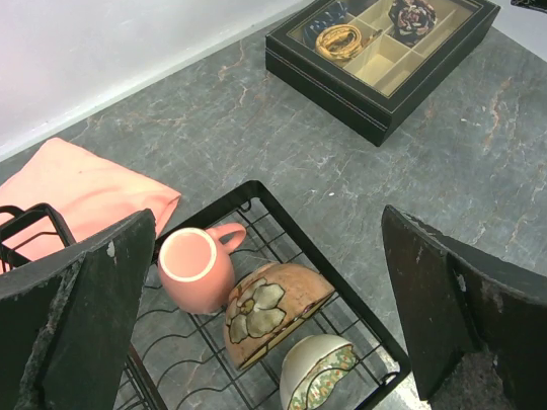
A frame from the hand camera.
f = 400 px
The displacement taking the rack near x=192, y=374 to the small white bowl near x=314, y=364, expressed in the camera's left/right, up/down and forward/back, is 131 millimetres right, 43 millimetres up and 66 millimetres back.
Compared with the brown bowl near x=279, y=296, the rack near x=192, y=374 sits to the left in the photo.
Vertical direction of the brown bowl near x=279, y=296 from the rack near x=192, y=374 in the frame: up
